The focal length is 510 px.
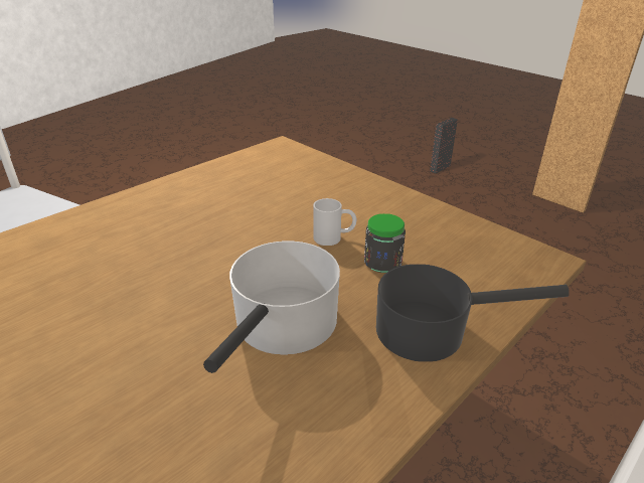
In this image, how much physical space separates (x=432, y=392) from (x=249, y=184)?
0.851 metres

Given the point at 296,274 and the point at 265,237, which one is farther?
the point at 265,237

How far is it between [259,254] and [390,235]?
0.910 ft

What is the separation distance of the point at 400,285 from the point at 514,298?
8.55 inches

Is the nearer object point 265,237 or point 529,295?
point 529,295

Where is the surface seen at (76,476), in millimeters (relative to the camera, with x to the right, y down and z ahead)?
(-342, 329, 726)

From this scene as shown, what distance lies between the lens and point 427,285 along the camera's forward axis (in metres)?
1.010

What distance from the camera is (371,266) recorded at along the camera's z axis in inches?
44.11

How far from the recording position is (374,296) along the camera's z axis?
3.464 feet

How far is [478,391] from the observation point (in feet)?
5.541

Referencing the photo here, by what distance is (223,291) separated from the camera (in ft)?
3.507

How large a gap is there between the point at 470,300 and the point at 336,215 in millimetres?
396

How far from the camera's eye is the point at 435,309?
1.016m

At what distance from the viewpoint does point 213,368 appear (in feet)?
2.349

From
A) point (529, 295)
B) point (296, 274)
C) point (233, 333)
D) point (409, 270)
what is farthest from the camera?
point (296, 274)

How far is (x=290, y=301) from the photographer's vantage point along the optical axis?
3.398 feet

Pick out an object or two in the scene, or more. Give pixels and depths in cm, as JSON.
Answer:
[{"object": "jar", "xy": [384, 243], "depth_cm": 107.4}, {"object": "mug", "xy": [329, 221], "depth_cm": 117.7}, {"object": "pot", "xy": [435, 304], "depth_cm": 102.4}]

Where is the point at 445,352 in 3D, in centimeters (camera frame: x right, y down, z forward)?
(22.0, 19.8, 89.9)
